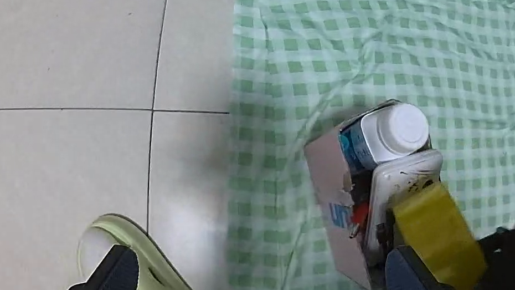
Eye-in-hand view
Can you confirm whether the white bottle near 396,131 is wider than 2 centimetres? Answer yes or no.
Answer:
yes
Which direction must the white bottle near 396,131 be moved, horizontally, to be centred in the photograph?
Answer:
left
